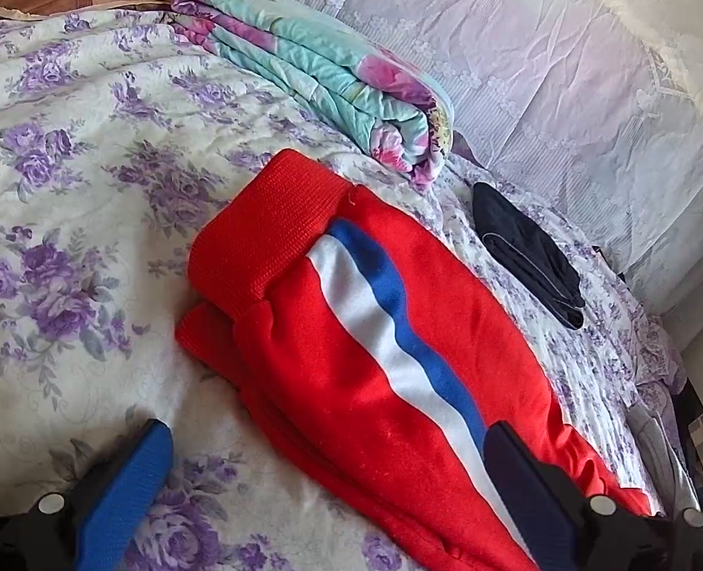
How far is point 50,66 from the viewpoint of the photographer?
16.4 centimetres

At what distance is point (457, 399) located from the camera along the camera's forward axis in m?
0.154

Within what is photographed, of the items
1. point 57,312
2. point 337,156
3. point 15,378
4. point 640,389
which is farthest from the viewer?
point 640,389

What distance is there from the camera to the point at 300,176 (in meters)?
0.146

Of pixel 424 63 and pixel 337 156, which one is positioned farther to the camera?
pixel 424 63

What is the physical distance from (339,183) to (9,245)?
131mm

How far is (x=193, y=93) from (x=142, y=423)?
275mm

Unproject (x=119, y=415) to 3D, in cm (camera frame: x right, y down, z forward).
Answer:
(-6.3, 3.4, 8.5)

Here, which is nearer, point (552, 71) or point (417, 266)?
point (417, 266)

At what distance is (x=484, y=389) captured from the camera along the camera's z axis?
18.1 cm

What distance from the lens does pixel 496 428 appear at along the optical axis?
99mm

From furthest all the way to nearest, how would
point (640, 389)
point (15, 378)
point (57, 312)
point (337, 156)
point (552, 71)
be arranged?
point (640, 389)
point (552, 71)
point (337, 156)
point (57, 312)
point (15, 378)

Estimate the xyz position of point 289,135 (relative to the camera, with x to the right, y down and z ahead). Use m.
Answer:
(-0.054, -0.137, 0.324)

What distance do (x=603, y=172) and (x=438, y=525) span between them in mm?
911

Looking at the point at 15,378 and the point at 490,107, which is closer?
the point at 15,378

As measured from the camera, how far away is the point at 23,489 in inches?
2.07

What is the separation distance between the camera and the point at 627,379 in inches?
26.87

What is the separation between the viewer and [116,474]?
2.58 inches

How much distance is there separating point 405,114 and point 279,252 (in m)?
0.365

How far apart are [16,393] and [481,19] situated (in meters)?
0.913

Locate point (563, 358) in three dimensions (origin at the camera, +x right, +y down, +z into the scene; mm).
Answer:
(284, 90, 442)

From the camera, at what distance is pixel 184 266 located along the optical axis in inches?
5.63

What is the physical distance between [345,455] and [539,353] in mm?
357
